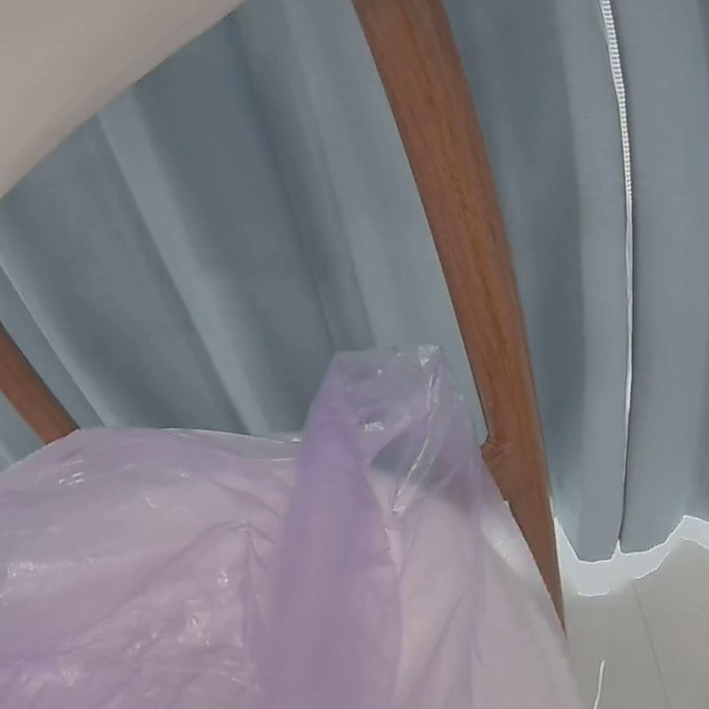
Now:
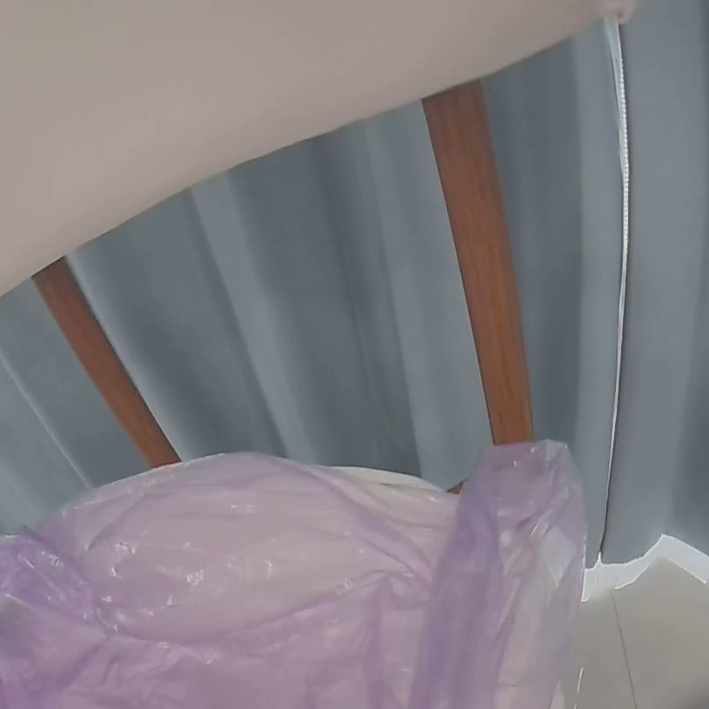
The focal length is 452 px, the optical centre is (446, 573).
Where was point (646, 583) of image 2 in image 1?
[670, 570]
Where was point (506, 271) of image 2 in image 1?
[478, 169]
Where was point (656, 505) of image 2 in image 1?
[677, 482]
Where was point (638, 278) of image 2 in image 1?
[645, 214]
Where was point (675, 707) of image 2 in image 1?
out of view
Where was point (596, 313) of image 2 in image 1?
[599, 259]
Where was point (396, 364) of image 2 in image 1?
[368, 341]
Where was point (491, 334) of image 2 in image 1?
[466, 260]
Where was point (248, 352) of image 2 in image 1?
[204, 345]
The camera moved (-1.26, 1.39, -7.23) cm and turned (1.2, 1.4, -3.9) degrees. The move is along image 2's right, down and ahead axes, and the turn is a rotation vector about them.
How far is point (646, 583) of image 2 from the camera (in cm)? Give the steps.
Same point in image 1: (670, 570)
Lens distortion: too large to triangulate
Depth ≈ 68.4 cm
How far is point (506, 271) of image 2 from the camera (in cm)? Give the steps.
Same point in image 1: (478, 169)
Lens distortion: too large to triangulate
Depth ≈ 20.1 cm
